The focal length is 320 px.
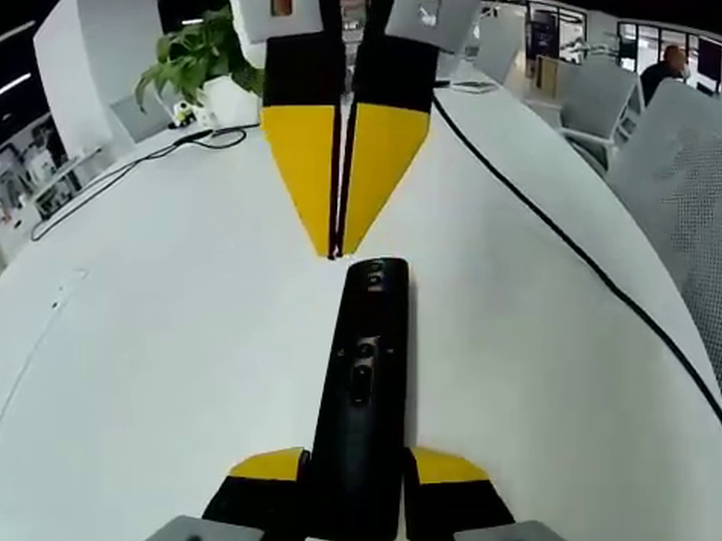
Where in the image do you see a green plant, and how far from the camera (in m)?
(199, 60), 0.436 m

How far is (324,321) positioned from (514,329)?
0.359ft

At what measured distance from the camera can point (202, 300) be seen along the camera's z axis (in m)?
0.212

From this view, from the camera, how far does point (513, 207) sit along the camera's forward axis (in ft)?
0.811

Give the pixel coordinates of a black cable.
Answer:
(570, 243)

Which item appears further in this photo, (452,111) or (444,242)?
(452,111)

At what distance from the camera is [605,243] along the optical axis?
0.660 ft

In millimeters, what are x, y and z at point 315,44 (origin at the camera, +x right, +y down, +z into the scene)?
(-12, -60, 69)

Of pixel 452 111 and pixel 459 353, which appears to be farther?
pixel 452 111

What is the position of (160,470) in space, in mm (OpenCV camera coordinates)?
(-106, 104, 120)

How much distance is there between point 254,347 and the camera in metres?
0.176

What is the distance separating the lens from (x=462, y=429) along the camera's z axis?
12.7 centimetres

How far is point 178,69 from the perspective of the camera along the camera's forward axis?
427mm

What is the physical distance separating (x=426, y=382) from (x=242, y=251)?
17.6cm

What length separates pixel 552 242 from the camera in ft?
0.690

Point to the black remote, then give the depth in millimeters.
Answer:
(362, 403), 129 millimeters

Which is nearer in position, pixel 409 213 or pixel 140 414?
pixel 140 414

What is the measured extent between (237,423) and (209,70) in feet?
1.936

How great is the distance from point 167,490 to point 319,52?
0.194 m

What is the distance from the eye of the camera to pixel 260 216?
0.285m
